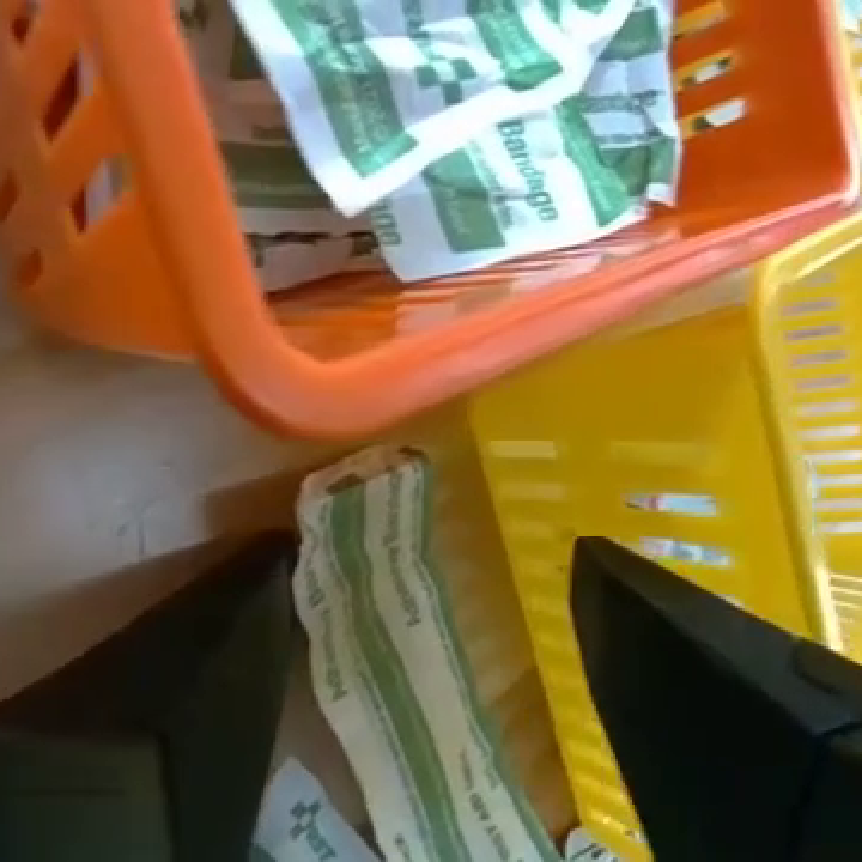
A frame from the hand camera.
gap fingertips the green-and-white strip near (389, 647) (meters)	0.015
